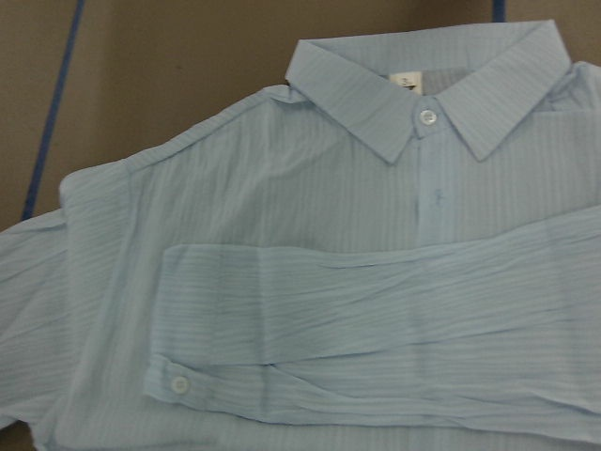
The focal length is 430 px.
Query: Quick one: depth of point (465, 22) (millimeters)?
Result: 360 millimeters.
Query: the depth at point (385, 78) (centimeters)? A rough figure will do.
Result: 36 centimeters.
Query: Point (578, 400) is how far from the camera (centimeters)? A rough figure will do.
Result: 27 centimeters.
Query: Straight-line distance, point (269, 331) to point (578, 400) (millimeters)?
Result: 204 millimeters.
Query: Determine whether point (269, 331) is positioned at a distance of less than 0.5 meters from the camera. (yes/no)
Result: Yes.
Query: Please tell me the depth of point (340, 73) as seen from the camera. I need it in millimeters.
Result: 359 millimeters.
